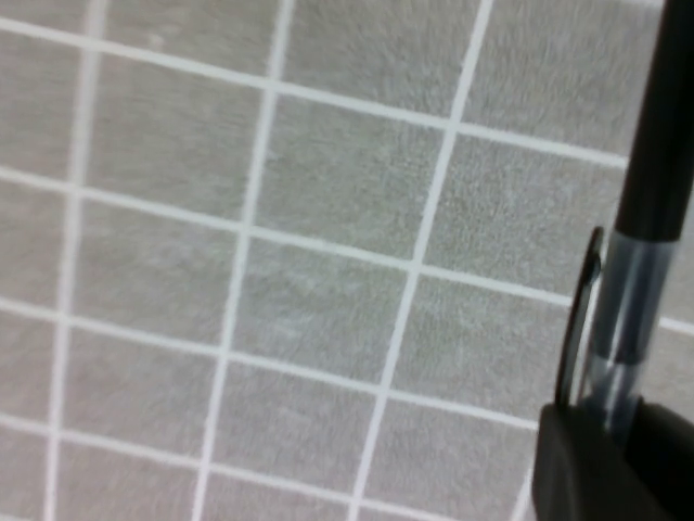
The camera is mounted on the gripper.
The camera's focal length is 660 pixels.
**Question:** Estimate the camera's range to point (x=500, y=85). Round it.
**Answer:** The camera is separated from point (x=500, y=85) by 17 centimeters.

**Question:** Estimate depth: point (x=497, y=112). Round it.
**Answer:** In this image, the depth of point (x=497, y=112) is roughly 17 centimeters.

**Question:** Point (x=102, y=60) closer than 9.9 centimeters to the lens?
**Answer:** no

**Question:** How far off is point (x=556, y=22) from point (x=593, y=219)? Round it.
**Answer:** Point (x=593, y=219) and point (x=556, y=22) are 5 centimeters apart.

**Question:** Guess how far point (x=189, y=15) is from the lens. Round it.
**Answer:** The range from the camera to point (x=189, y=15) is 17 centimeters.

**Question:** Camera-to-point (x=556, y=22) range? Round it.
**Answer:** Point (x=556, y=22) appears at a camera distance of 17 centimeters.

